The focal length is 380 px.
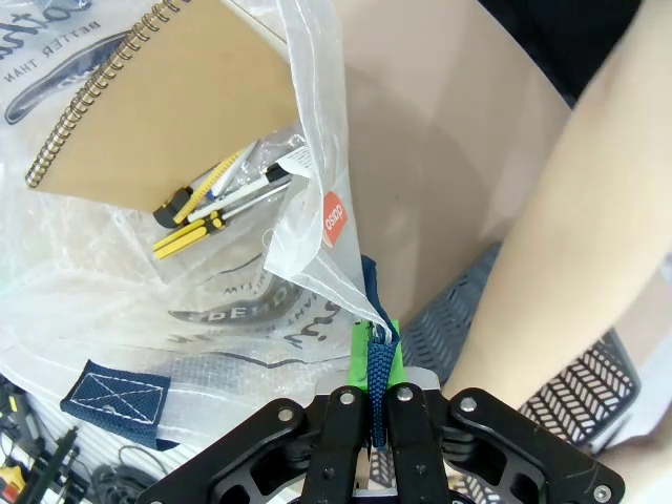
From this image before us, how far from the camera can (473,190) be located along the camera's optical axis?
372 mm

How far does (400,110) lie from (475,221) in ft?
0.452

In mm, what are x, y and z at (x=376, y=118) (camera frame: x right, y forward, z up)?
(38, 346, 134)

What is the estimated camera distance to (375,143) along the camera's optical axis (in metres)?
0.353

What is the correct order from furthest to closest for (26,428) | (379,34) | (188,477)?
(26,428), (379,34), (188,477)

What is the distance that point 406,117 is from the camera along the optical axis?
1.139ft

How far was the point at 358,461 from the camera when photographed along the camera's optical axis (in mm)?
85

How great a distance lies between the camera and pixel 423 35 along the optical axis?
323 mm

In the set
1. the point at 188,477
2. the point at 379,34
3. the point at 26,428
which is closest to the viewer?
the point at 188,477

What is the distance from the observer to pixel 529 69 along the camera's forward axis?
334 mm

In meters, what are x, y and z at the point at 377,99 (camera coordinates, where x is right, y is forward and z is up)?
(0.039, 0.341, 0.152)

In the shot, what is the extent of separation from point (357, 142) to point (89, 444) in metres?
0.648

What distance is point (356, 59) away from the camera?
328 millimetres

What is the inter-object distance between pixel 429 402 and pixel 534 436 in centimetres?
3.3

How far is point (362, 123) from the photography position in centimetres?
34.7

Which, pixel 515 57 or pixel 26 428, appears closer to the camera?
pixel 515 57

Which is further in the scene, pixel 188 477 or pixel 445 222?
pixel 445 222

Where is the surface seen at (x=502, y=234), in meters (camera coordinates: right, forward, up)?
(0.181, 0.389, 0.026)

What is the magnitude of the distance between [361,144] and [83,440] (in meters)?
0.651

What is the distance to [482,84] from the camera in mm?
339

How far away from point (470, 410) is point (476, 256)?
32.3cm

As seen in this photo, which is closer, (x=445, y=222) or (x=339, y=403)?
(x=339, y=403)

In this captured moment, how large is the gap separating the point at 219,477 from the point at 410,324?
1.142 feet
